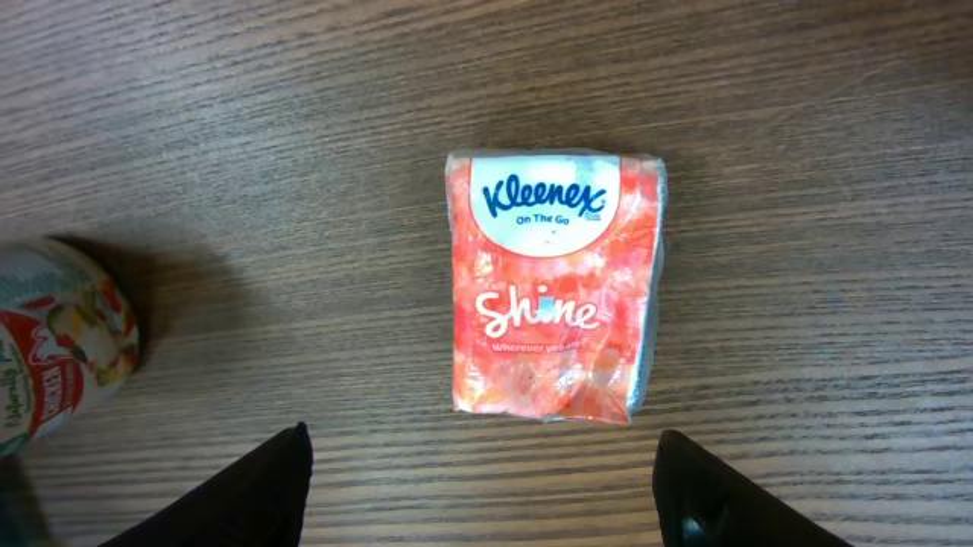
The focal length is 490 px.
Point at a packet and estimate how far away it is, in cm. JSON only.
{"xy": [555, 210], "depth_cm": 12.1}
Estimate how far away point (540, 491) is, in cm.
17.5
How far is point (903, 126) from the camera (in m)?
0.127
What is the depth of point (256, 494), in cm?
7.3
